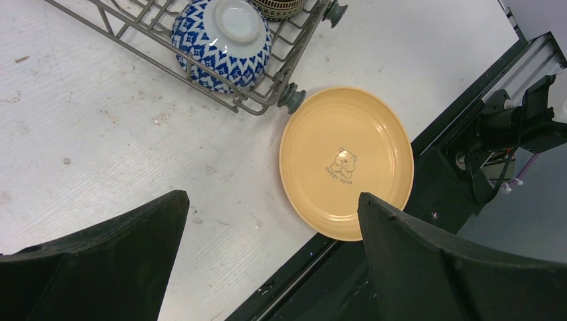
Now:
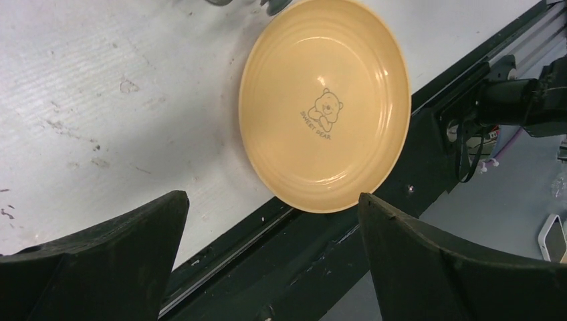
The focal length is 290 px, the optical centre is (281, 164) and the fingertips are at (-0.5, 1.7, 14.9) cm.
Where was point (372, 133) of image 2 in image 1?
[386, 174]
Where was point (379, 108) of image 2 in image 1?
[387, 154]
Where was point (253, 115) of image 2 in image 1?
[291, 175]
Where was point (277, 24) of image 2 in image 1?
[297, 114]
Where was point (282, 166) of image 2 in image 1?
[318, 209]
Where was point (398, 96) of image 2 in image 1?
[399, 142]
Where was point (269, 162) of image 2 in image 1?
[308, 207]
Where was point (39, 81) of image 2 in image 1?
[163, 176]
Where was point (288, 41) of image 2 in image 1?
[307, 121]
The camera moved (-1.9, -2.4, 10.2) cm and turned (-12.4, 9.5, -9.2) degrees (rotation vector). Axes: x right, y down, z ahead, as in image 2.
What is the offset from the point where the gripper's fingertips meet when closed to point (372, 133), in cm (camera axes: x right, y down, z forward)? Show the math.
Match in image 1: (386, 174)
Lens distortion: small
Corrected for the turn = (386, 174) rotated by (12.4, -9.5, 9.2) degrees = (337, 124)
Shift in x = 337 - 372 = -35 px
Pixels from centre = 337 - 281 = 56 px
Depth = (focal length * move right - pixels from centre * move ahead) / shift = (290 * (-1.9) - 56 * 10.2) / (-35) = (-551 - 571.2) / (-35) = -1122.2 / (-35) = 32.1 cm
Right of the camera = (x - centre x) * depth / focal length = (372 - 281) * 32.1 / 290 = 10.1 cm
Down from the camera = (y - centre y) * depth / focal length = (133 - 164) * 32.1 / 290 = -3.4 cm
Offset = (right, down, depth) - fingertips = (10.1, -3.4, 32.1) - (-0.5, 1.7, 14.9) = (10.6, -5.1, 17.2) cm
If I closed now, would that point be between the fingertips? no
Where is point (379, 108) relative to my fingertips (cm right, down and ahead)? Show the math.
Match in image 1: (387, 154)
Lens distortion: small
Corrected for the turn = (387, 154) rotated by (12.4, -9.5, 9.2) degrees = (342, 105)
Shift in x = 342 - 379 = -37 px
Pixels from centre = 342 - 281 = 61 px
Depth = (focal length * move right - pixels from centre * move ahead) / shift = (290 * (-1.9) - 61 * 10.2) / (-37) = (-551 - 622.2) / (-37) = -1173.2 / (-37) = 31.7 cm
Right of the camera = (x - centre x) * depth / focal length = (379 - 281) * 31.7 / 290 = 10.7 cm
Down from the camera = (y - centre y) * depth / focal length = (108 - 164) * 31.7 / 290 = -6.1 cm
Offset = (right, down, depth) - fingertips = (10.7, -6.1, 31.7) - (-0.5, 1.7, 14.9) = (11.2, -7.8, 16.8) cm
If I closed now, would that point be between the fingertips? no
